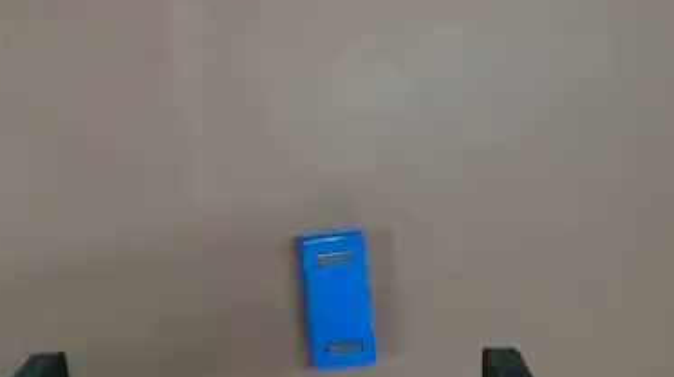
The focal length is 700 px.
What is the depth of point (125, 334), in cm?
59.4
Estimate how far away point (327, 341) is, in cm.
56.5
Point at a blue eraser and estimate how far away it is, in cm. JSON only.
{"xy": [337, 273], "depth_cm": 56.6}
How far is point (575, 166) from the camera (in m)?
0.608
